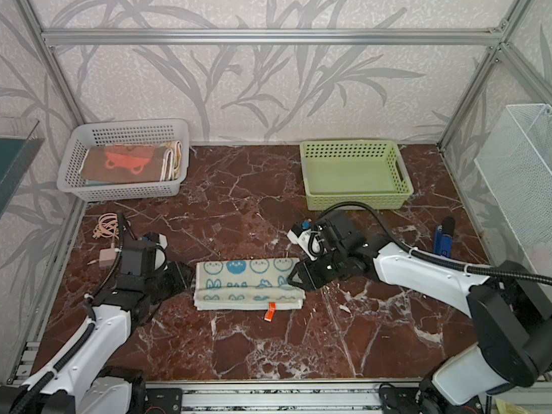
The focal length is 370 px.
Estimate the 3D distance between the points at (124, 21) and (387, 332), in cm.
100.8
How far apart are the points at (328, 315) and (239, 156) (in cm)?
57.5
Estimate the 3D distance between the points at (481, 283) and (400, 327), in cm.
44.7
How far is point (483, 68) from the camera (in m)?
1.04
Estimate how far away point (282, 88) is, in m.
1.13
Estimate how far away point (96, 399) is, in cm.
57.0
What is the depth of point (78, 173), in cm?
110.3
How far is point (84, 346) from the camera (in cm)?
51.0
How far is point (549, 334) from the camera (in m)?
0.46
